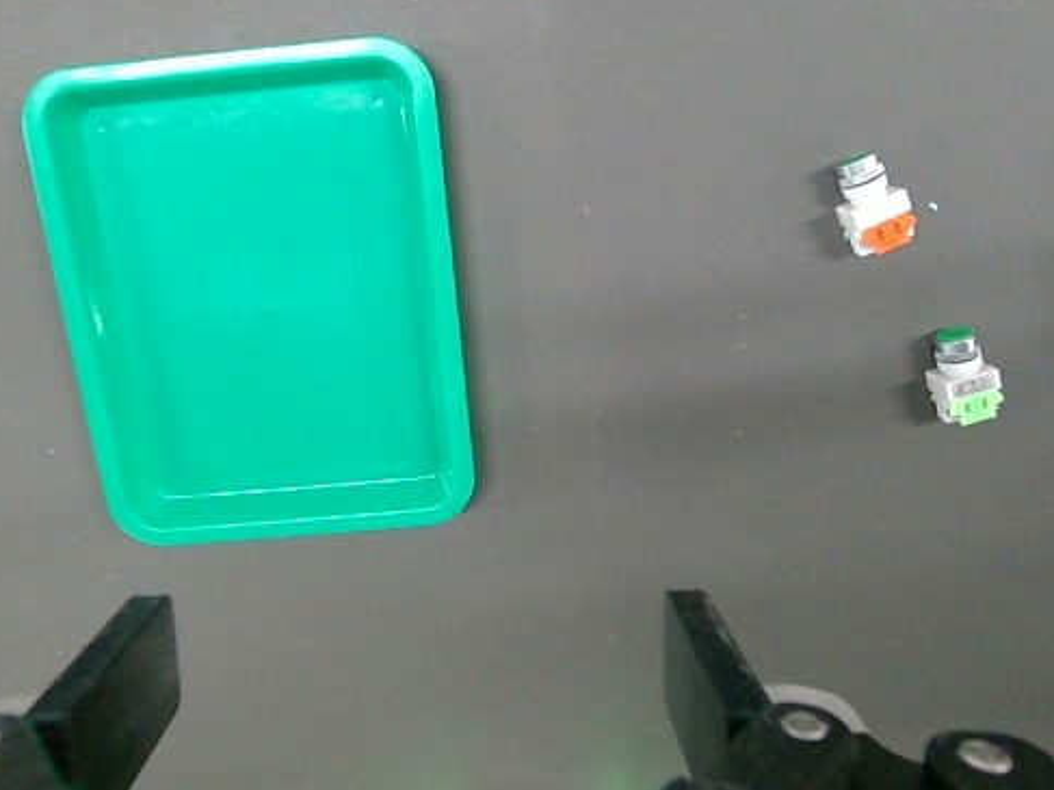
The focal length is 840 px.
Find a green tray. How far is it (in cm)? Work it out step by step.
Position in the image: (245, 224)
Endpoints: (224, 55), (273, 535)
Apparent size = sqrt((273 - 224)^2 + (535 - 55)^2) = 482 px
Physical size ≈ 33.0 cm
Depth = focal length * physical size / apparent size = 840 * 33.0 / 482 = 57.5 cm
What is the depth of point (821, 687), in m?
0.661
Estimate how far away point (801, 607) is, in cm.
64.3
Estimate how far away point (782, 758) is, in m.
0.099
